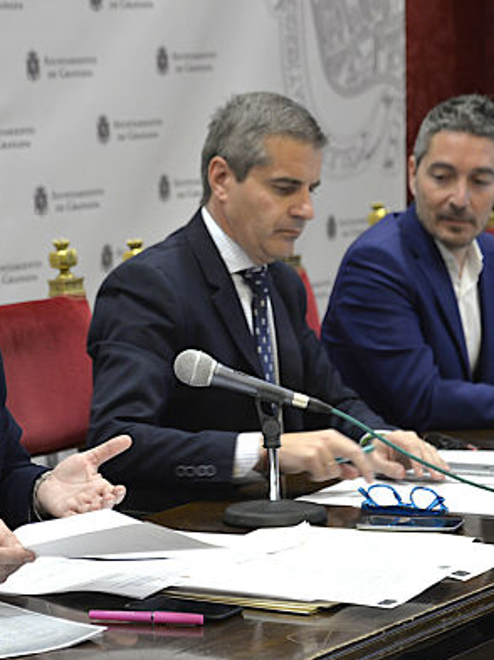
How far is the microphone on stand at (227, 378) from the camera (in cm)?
369.6
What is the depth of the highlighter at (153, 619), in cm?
311.4
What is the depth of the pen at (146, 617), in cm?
311.4
